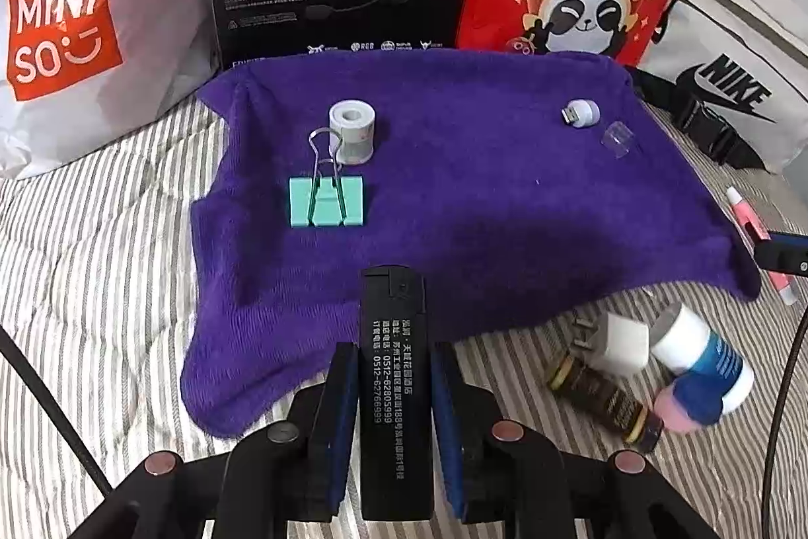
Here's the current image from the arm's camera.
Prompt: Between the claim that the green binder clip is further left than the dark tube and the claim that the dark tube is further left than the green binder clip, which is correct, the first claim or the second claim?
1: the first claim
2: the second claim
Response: 1

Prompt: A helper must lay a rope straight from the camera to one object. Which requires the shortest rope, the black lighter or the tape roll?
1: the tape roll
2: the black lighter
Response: 2

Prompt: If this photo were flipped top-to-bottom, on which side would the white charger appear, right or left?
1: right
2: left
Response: 1

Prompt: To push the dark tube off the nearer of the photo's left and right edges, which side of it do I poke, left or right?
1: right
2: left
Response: 2

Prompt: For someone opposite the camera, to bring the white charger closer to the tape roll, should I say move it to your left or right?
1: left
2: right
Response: 2

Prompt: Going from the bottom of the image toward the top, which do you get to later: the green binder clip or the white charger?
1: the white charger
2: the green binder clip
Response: 2

